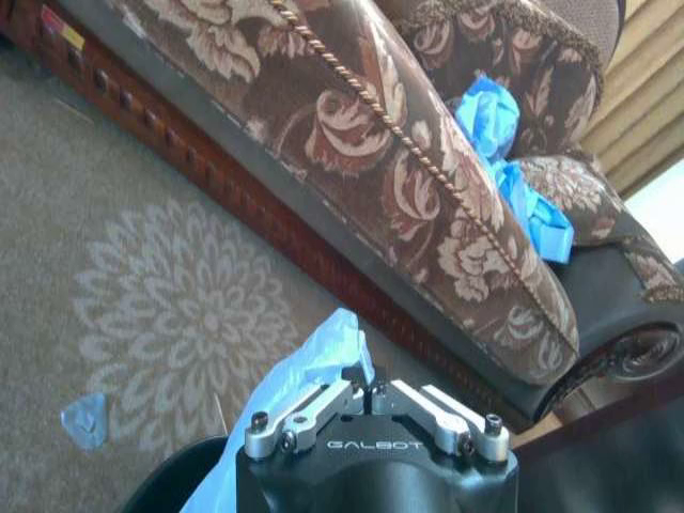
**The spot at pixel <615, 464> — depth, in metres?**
Looks like 0.521m.

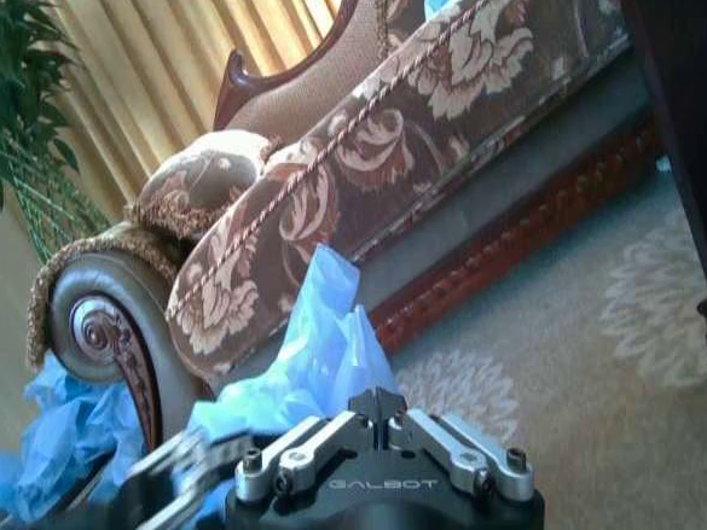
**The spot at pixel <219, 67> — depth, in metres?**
Looks like 2.257m.

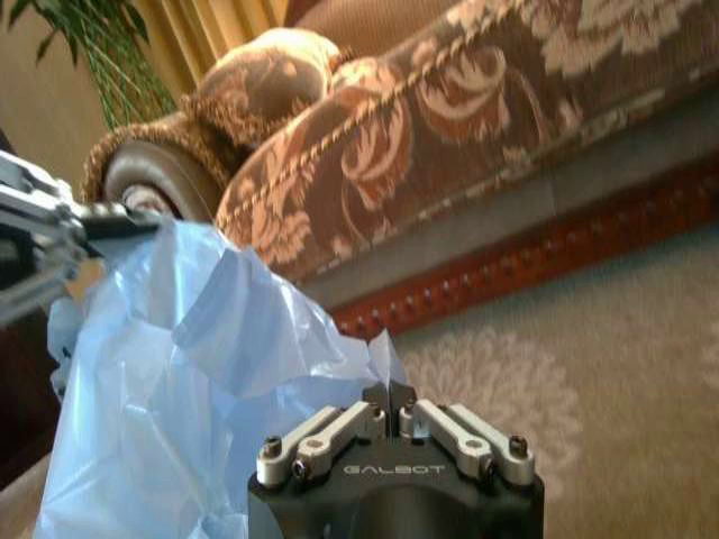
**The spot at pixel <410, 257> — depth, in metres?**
Looks like 0.750m.

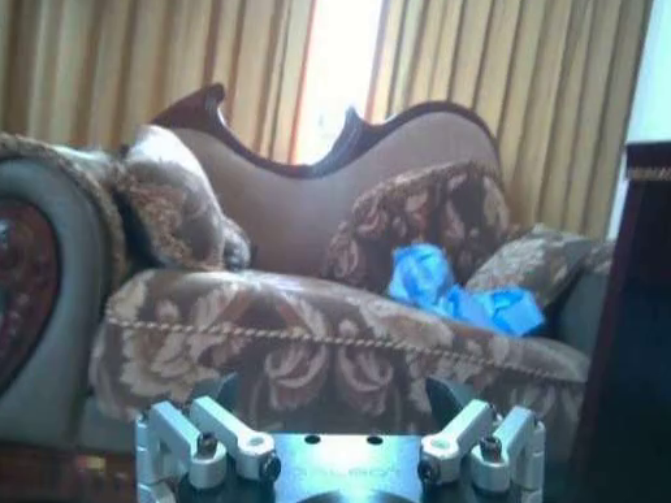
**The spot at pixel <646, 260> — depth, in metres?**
Looks like 0.692m.

